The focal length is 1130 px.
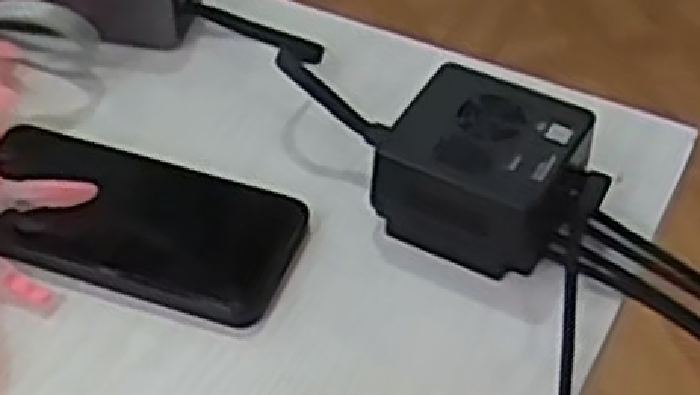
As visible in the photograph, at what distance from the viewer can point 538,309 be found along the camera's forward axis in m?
0.495

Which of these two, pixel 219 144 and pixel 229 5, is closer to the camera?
pixel 219 144

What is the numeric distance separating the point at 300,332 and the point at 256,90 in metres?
0.159

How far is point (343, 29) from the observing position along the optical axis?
2.059 ft

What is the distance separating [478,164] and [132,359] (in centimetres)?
16.7

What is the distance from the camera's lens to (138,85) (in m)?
0.586

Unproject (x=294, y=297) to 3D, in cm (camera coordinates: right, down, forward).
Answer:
(-2.5, 4.4, 49.6)

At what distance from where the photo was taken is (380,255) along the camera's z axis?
51.5 centimetres

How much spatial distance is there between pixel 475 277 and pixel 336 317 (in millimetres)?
65

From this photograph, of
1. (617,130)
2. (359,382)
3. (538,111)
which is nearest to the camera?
(359,382)

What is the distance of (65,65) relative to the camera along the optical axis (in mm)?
596

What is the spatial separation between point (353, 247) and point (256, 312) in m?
0.061

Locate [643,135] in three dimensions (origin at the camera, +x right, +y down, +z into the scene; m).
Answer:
(0.151, -0.032, 0.591)

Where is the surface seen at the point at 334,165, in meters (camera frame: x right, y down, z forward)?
(-0.007, -0.015, 0.550)

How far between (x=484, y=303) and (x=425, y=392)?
5.5 cm

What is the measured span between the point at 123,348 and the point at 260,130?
0.149 metres

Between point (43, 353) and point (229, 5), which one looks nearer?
point (43, 353)

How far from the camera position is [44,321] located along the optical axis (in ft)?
1.554

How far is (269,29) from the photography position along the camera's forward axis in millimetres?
623

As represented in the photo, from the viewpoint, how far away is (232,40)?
2.040ft

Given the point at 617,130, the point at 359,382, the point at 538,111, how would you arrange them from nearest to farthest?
1. the point at 359,382
2. the point at 538,111
3. the point at 617,130

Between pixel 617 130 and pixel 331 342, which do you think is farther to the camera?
pixel 617 130

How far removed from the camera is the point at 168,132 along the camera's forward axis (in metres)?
0.550
